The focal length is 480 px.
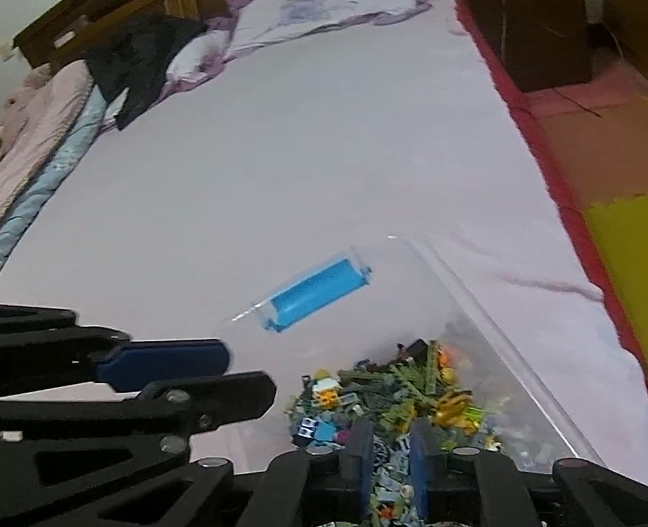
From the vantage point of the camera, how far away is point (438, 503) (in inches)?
3.46

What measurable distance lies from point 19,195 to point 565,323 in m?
1.552

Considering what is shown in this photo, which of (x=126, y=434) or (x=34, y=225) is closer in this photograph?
(x=126, y=434)

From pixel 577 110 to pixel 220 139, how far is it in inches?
48.53

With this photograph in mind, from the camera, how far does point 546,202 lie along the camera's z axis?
57.4cm

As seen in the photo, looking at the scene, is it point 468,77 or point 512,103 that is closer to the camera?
point 512,103

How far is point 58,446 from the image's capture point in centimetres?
9.9

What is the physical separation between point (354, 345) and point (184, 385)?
0.352 metres

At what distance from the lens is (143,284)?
2.497 ft

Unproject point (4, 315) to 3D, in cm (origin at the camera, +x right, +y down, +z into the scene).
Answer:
(-12.7, 1.6, 16.1)

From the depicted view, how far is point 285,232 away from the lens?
2.324 feet

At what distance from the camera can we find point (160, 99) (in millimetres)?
1597

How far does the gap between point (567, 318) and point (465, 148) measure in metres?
0.359

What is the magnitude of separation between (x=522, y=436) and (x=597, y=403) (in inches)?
3.28

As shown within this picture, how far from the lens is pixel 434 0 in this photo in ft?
4.649

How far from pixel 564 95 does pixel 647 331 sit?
3.584 ft

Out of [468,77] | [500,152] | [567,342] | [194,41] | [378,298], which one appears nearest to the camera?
[567,342]

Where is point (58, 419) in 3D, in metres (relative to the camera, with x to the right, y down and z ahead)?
(-0.071, 0.038, 0.109)

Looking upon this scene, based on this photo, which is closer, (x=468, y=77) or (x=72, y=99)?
(x=468, y=77)

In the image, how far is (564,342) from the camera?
424mm

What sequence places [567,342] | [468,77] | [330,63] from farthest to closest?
[330,63] > [468,77] > [567,342]

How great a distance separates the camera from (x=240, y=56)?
5.250 ft

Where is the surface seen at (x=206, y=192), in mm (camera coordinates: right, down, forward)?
(-226, -138, 908)
